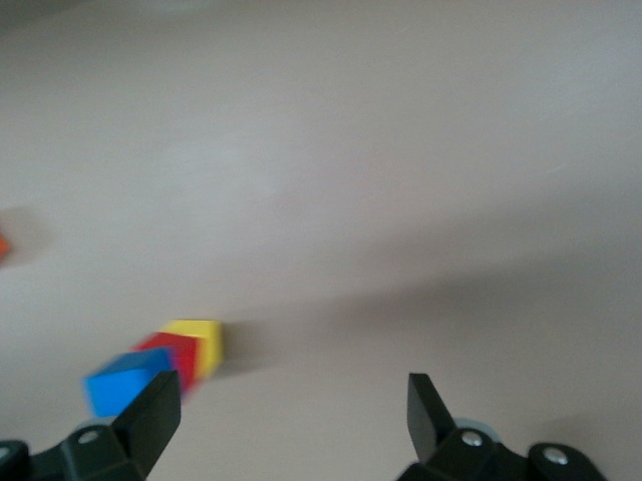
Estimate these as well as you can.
To grasp the blue block at <118, 381>, the jaws have to slide left.
Taken left-right from the claw, the red block at <182, 346> is located 0.122 m left.
I need to move sideways to line up with the yellow block at <208, 331>, and the move is 0.111 m left.
